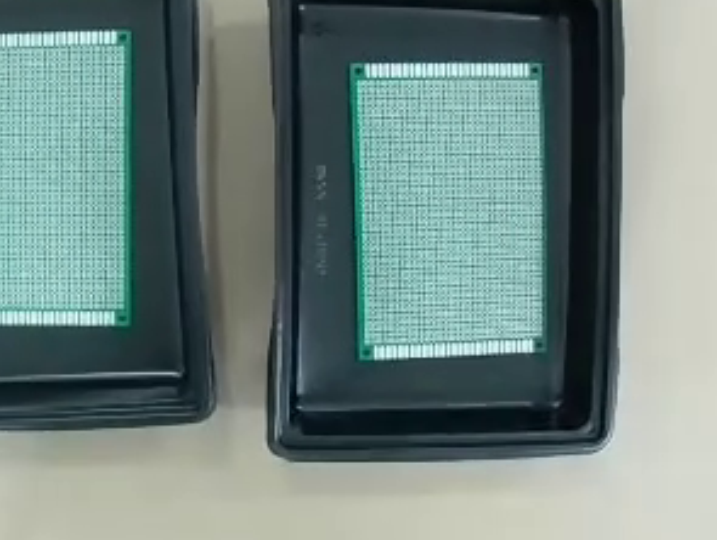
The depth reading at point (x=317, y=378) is 35 centimeters.
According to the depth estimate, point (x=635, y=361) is 37 centimeters from the camera.
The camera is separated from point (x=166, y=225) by 34 centimeters.
